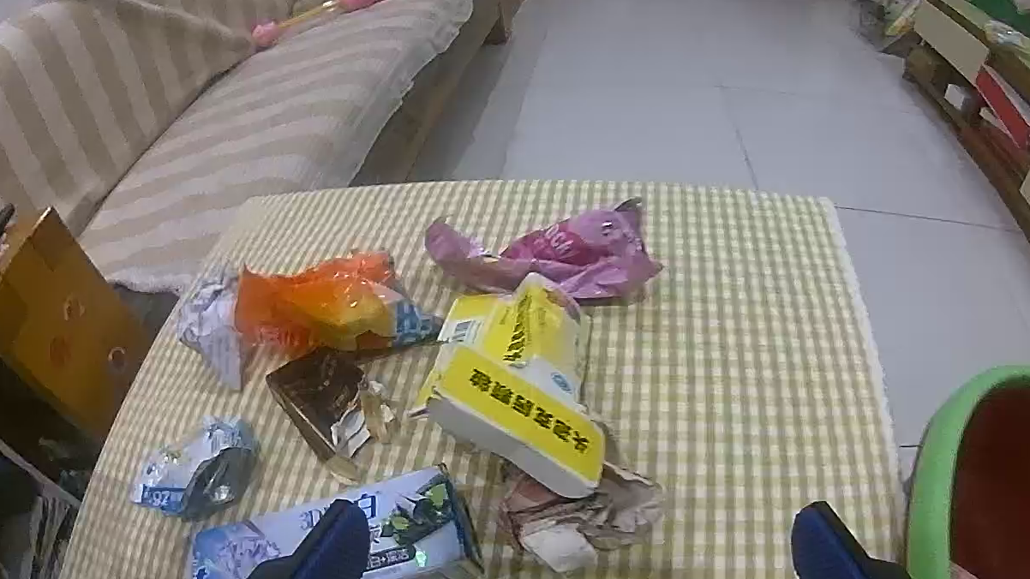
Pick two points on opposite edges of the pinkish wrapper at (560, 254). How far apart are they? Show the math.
Real size ≈ 12.0 cm
Edge pixels: (441, 267), (644, 246)
Size in the image = √((644 − 441)² + (267 − 246)²) = 204 px
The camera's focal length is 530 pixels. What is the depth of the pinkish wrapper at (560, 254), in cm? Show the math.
Depth = focal length × real size ÷ size in the image = 530 × 12.0 ÷ 204 = 31.2 cm
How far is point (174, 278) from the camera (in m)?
0.456
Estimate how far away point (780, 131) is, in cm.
123.5
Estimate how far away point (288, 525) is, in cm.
20.9
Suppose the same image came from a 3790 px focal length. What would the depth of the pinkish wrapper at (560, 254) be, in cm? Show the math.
Depth = focal length × real size ÷ size in the image = 3790 × 12.0 ÷ 204 = 222.9 cm
